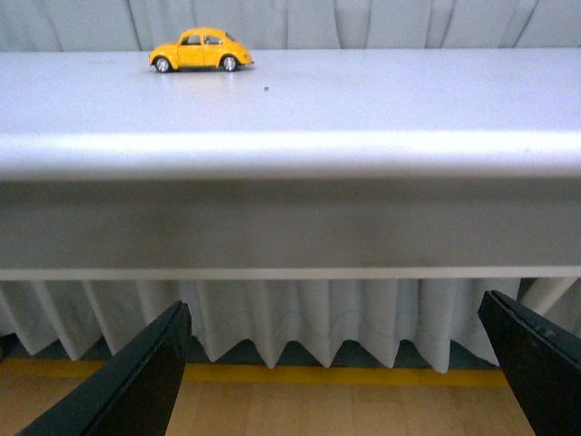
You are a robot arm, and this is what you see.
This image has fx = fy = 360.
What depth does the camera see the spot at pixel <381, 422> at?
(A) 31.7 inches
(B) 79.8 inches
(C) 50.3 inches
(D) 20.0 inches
(A)
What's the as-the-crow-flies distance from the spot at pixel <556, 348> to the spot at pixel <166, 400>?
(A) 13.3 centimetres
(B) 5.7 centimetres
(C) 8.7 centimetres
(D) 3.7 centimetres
(C)
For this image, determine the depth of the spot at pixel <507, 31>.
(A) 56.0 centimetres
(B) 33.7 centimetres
(A)
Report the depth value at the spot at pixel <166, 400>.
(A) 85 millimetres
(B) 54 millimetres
(A)
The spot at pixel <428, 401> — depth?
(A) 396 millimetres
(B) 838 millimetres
(B)
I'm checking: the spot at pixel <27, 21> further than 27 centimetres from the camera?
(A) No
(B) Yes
(B)
